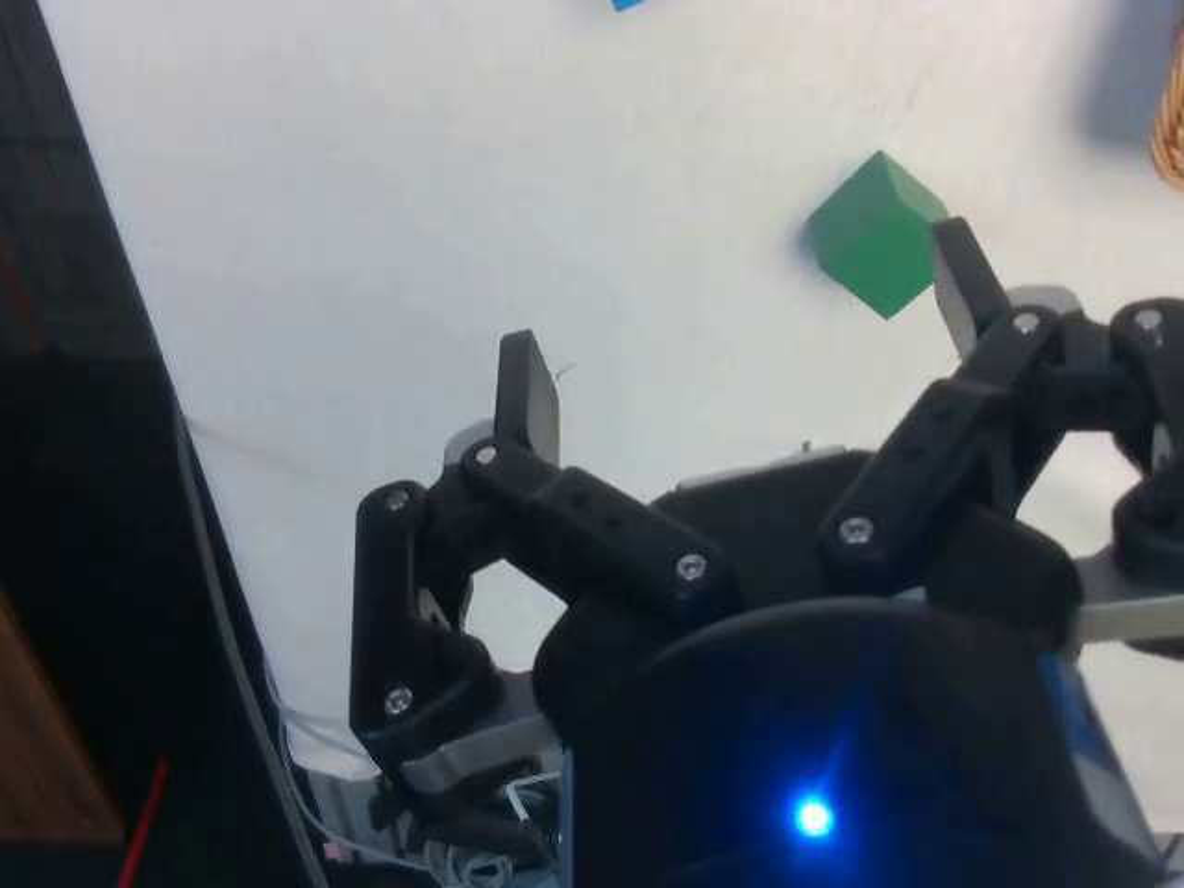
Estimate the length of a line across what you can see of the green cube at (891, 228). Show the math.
True size: about 6.4 cm
Endpoints: (838, 282), (930, 191)
Apparent size = sqrt((930 - 838)^2 + (282 - 191)^2) = 129 px
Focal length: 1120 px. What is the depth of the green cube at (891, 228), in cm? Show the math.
Distance from the camera = focal length * true size / apparent size = 1120 * 6.4 / 129 = 55.6 cm
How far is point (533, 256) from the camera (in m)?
0.607
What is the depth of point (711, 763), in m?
0.110
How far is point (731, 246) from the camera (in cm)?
59.9
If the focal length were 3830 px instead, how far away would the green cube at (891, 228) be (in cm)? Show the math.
Distance from the camera = focal length * true size / apparent size = 3830 * 6.4 / 129 = 190.0 cm
